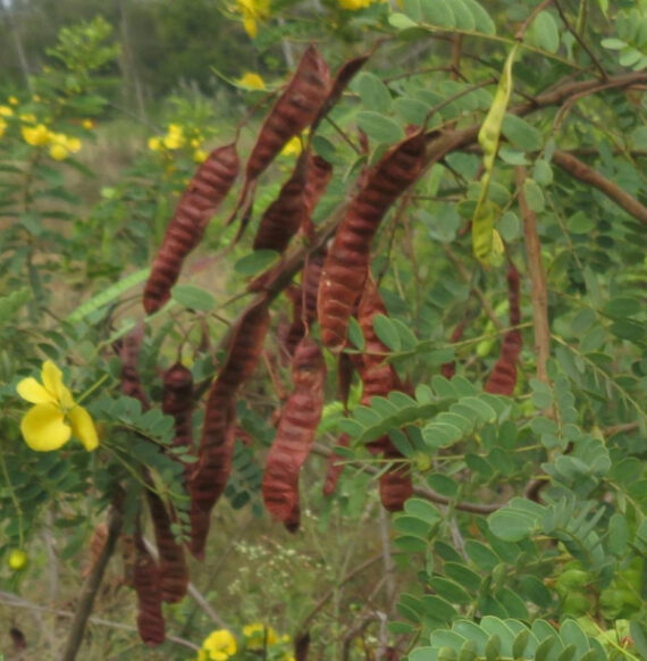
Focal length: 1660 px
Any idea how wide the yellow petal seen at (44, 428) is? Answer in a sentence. A grasp on the yellow petal seen at (44, 428) requires a jaw opening of about 1.9 centimeters.
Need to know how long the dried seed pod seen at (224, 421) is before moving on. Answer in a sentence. The real-world length of the dried seed pod seen at (224, 421) comes to approximately 10.7 centimeters.
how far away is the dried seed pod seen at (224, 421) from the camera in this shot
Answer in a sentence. The dried seed pod seen at (224, 421) appears at a camera distance of 68.9 centimeters.
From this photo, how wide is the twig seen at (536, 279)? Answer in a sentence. A gripper closing on the twig seen at (536, 279) needs an opening of about 0.5 centimeters.
